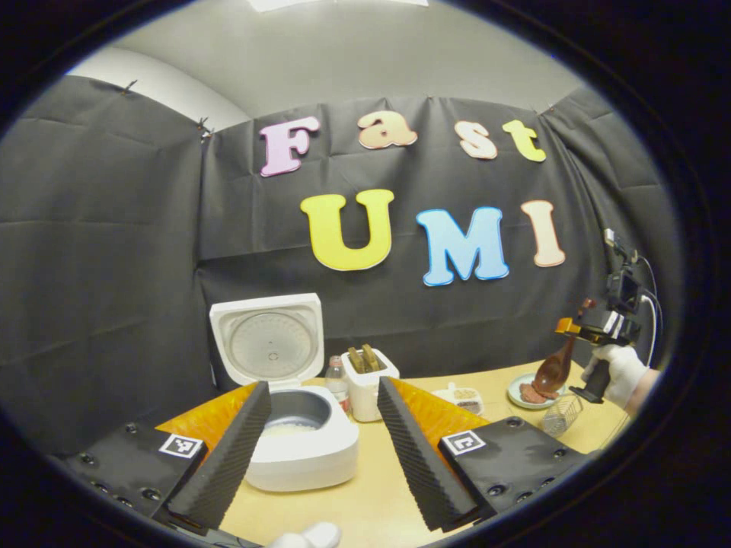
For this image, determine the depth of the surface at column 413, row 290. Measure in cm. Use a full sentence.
The camera is separated from the surface at column 413, row 290 by 92.5 cm.
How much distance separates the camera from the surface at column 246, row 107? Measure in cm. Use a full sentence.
Along the camera's viewing axis, the surface at column 246, row 107 is 219.8 cm out.
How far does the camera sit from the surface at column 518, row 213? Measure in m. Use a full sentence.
The range from the camera to the surface at column 518, row 213 is 0.876 m.
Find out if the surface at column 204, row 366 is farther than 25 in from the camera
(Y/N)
Y.
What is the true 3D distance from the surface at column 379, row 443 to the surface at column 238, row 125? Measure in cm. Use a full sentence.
In the real scene, the surface at column 379, row 443 and the surface at column 238, row 125 are separated by 172.5 cm, point to point.
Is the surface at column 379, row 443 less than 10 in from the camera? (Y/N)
N.
